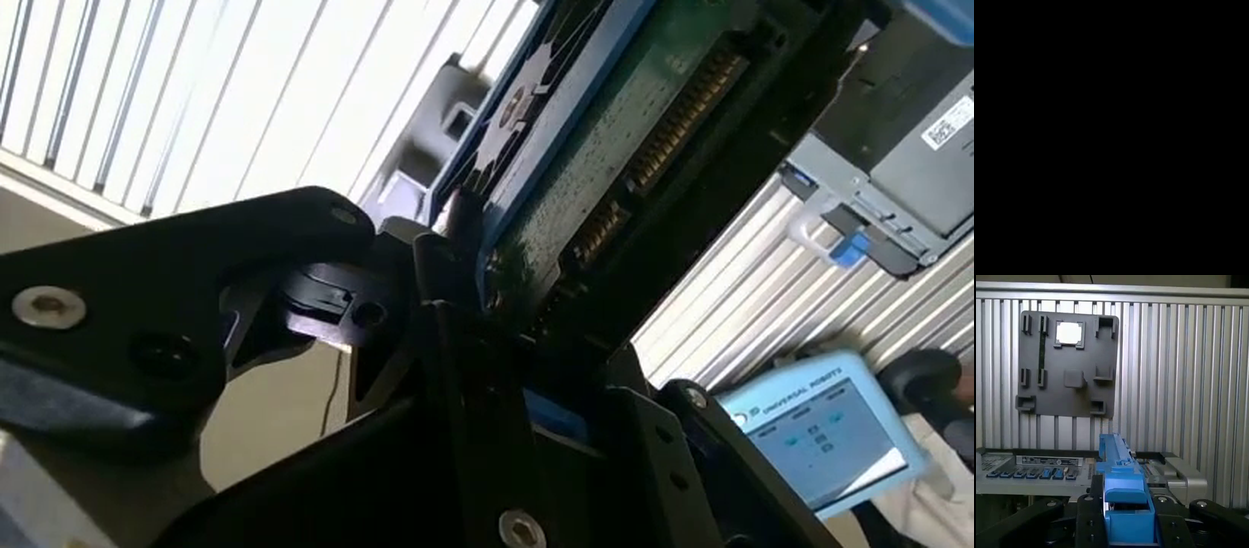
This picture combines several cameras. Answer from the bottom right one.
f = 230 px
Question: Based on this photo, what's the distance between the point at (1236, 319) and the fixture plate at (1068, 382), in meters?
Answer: 0.411 m or so.

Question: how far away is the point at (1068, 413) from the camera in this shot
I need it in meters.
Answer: Roughly 0.473 m from the viewpoint.

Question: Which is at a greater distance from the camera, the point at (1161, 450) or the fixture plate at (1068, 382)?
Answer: The point at (1161, 450), by depth.

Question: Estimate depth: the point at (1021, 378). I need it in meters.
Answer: 0.442 m or so.

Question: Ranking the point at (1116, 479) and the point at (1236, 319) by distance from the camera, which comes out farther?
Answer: The point at (1236, 319) is more distant.

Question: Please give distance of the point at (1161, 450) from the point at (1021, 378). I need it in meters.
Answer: It comes to 0.332 m.

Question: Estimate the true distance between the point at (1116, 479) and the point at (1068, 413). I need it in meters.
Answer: About 0.372 m.

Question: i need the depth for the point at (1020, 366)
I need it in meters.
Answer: I'd estimate 0.461 m.

